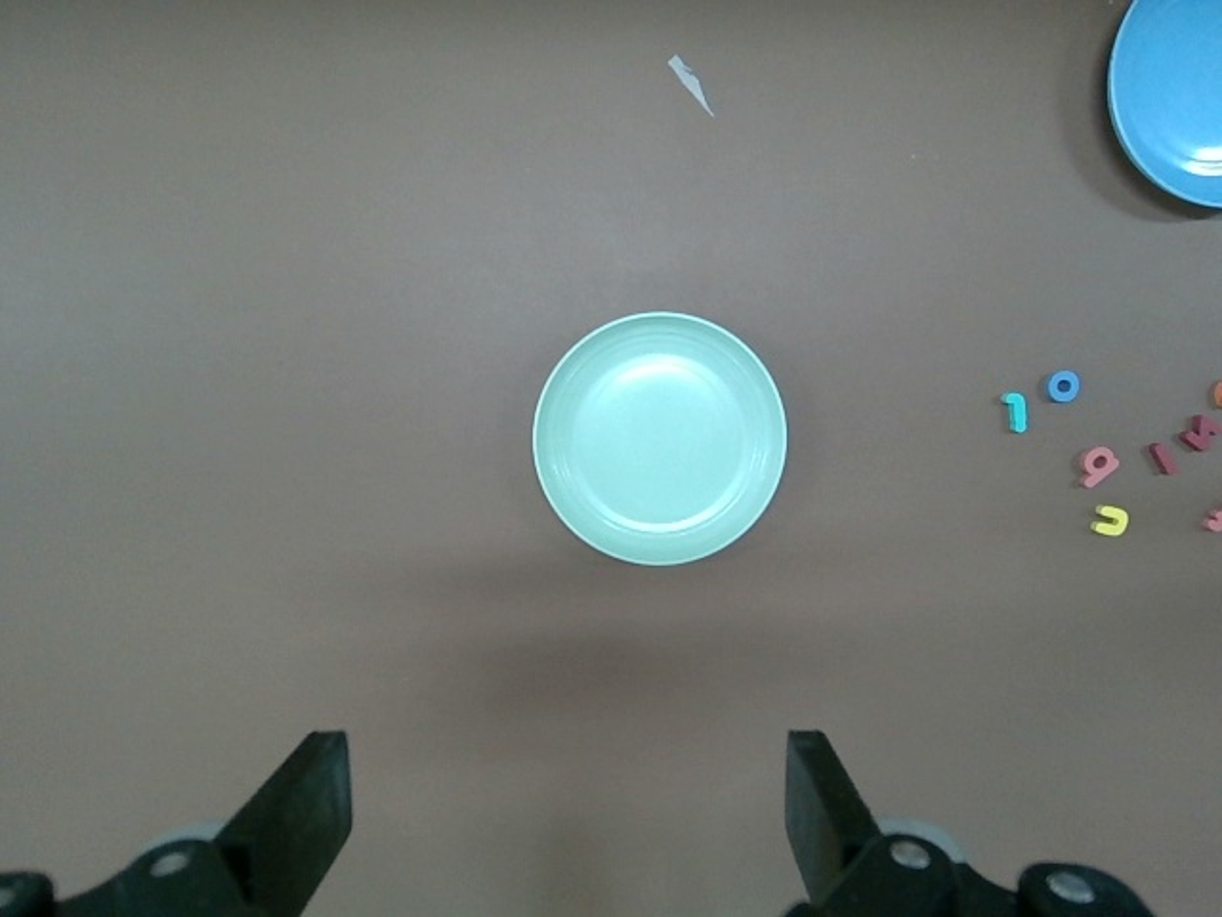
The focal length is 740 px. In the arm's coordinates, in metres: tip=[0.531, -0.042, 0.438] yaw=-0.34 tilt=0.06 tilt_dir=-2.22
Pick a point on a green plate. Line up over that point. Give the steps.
Green plate: pixel (659, 419)
Going straight down, the gripper lands at: (613, 467)
Gap right in the image ≈ 0.038 m
Gap up in the image ≈ 0.038 m
Image right, in the arm's axes = (cos(yaw), sin(yaw)) = (cos(-0.34), sin(-0.34)) = (0.943, -0.333)
Image up, in the arm's axes = (-sin(yaw), cos(yaw)) = (0.333, 0.943)
Move = gap right * image right + gap up * image up = 0.038 * (0.943, -0.333) + 0.038 * (0.333, 0.943) = (0.048, 0.023) m
Target = tip + move = (0.531, -0.042) + (0.048, 0.023) = (0.579, -0.019) m
Distance to move = sqrt(0.048^2 + 0.023^2) = 0.053 m
Lined up already (within 0.02 m)? 0.053 >= 0.02, so no
